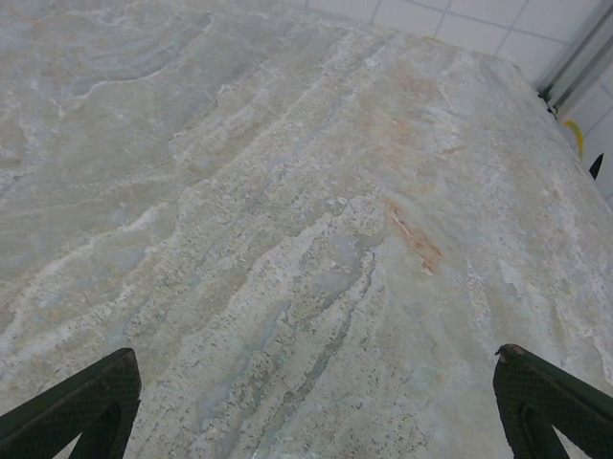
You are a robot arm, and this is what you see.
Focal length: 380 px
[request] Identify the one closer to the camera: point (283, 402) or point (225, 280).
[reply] Point (283, 402).
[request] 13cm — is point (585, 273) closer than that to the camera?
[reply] No.
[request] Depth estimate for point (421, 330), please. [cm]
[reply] 18.9cm.
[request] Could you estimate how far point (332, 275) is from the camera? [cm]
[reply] 19.7cm.
